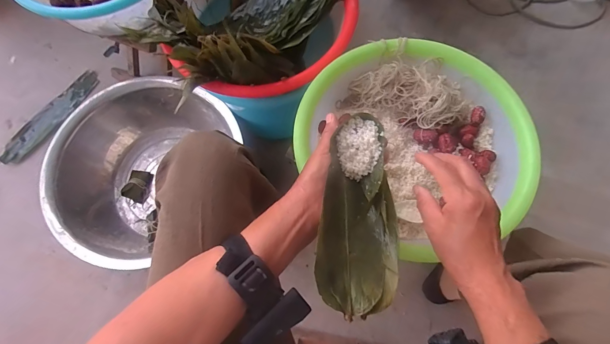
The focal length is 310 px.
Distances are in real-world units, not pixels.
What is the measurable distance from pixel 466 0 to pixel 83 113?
1235 mm

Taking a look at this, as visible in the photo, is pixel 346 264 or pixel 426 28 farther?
pixel 426 28

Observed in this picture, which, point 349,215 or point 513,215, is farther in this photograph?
point 513,215

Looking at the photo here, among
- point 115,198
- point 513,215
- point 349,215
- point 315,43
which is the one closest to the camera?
point 349,215

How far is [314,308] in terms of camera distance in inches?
30.21

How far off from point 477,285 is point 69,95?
1.182m

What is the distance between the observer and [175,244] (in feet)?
1.075

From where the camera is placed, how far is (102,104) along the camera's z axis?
777 millimetres

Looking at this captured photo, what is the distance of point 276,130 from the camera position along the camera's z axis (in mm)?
757

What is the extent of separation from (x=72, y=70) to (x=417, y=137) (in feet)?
3.337

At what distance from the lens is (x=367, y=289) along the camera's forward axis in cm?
29.6

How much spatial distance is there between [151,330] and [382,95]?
47.5 centimetres

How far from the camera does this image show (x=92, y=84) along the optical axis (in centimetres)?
96.8

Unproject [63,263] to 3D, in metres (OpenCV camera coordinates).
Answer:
(-0.641, 0.242, 0.809)

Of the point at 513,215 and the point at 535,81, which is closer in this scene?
the point at 513,215

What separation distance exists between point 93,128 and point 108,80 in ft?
0.871

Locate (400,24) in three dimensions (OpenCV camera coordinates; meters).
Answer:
(0.320, -0.491, 1.022)

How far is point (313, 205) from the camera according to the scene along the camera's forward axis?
1.096ft

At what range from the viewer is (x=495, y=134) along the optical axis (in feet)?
1.753

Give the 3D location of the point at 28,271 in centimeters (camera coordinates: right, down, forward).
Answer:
(-73.3, 26.2, 80.8)

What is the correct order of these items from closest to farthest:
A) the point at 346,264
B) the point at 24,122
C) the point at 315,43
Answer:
1. the point at 346,264
2. the point at 315,43
3. the point at 24,122

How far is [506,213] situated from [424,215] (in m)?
0.209

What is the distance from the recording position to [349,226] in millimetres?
337
